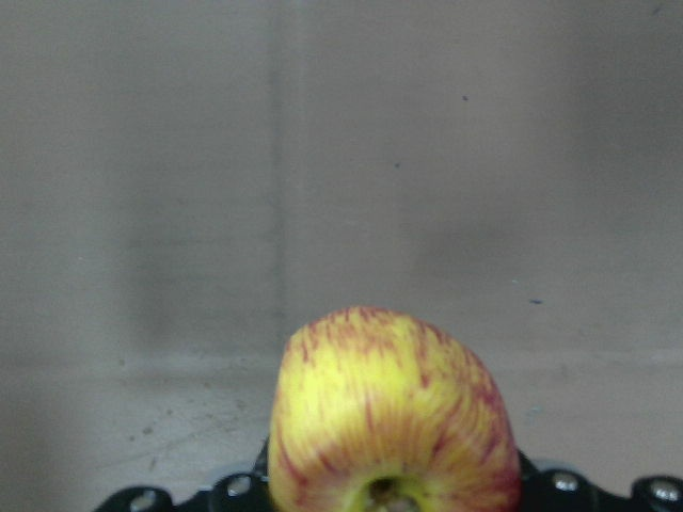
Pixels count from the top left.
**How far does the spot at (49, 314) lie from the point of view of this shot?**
It's 0.266 metres away.

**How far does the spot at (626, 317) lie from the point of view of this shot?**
0.261 metres, roughly.

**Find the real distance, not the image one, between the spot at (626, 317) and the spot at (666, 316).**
Roughly 0.021 metres.

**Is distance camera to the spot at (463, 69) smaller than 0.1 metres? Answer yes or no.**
no

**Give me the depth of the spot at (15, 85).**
Its depth is about 0.259 metres.

